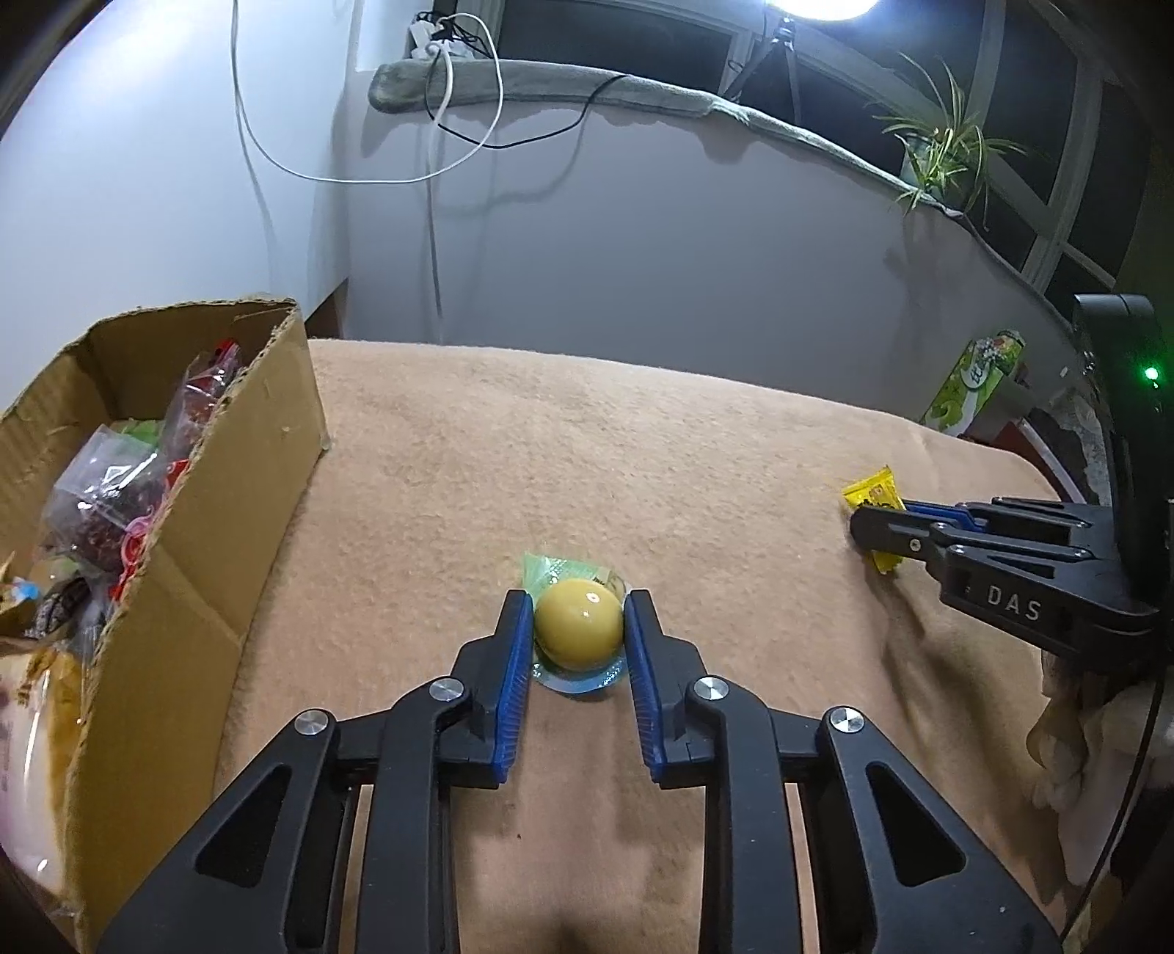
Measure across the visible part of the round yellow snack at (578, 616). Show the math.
Physical span ≈ 2.5 cm
Edge pixels: (578, 579), (578, 671)
Span in the image = 671 - 579 = 92 px
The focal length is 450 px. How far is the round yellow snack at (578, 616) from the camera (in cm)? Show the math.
Distance = focal length · physical span / span in the image = 450 · 2.5 / 92 = 12.2 cm
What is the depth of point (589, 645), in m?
0.11
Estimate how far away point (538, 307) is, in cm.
60.6
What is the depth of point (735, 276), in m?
0.56
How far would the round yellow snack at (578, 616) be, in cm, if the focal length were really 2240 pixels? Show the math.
Distance = focal length · physical span / span in the image = 2240 · 2.5 / 92 = 60.9 cm
